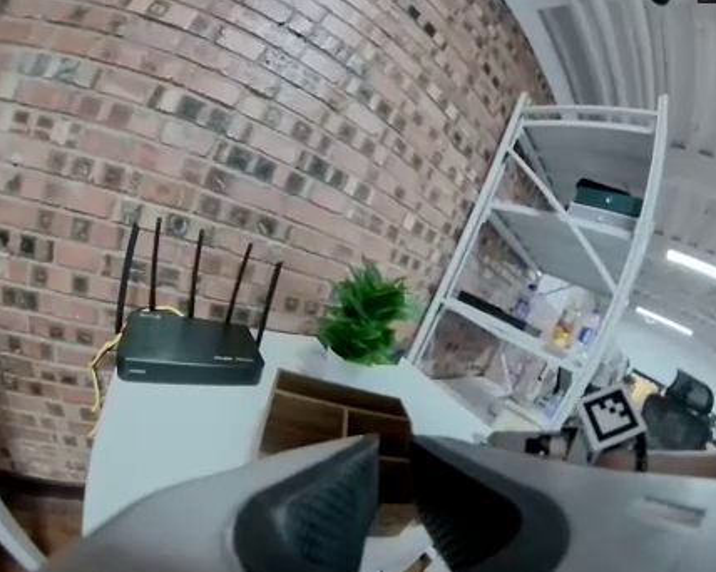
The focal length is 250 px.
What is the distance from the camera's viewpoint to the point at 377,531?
21.4 centimetres

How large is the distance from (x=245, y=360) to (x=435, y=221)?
2.479 feet

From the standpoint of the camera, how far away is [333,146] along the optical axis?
618 mm

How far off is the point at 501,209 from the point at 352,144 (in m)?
0.617

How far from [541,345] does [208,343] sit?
2.851 feet

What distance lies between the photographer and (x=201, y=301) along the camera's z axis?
0.570 m

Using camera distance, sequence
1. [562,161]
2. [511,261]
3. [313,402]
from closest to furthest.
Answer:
1. [313,402]
2. [562,161]
3. [511,261]

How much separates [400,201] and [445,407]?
2.070 ft

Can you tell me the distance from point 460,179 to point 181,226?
89.1 cm

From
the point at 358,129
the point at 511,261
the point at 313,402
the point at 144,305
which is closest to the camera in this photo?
the point at 313,402

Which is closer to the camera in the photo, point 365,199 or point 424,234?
point 365,199

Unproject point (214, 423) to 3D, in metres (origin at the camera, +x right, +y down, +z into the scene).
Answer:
(-0.212, 0.194, 0.311)

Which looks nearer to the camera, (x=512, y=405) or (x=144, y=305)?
(x=144, y=305)

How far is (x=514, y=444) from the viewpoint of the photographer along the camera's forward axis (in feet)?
0.806

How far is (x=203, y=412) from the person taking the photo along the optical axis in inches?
12.65

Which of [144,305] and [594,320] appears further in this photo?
[594,320]

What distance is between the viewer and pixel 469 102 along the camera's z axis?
77.5 cm

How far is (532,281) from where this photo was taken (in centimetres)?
151.0

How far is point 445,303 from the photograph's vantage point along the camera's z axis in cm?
93.0

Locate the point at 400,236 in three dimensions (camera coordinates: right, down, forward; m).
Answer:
(0.139, -0.164, 0.820)

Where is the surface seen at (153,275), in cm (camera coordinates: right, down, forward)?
(-40.7, -3.0, 43.6)

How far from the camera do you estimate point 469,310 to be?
2.815 feet

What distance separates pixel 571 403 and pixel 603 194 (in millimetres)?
682
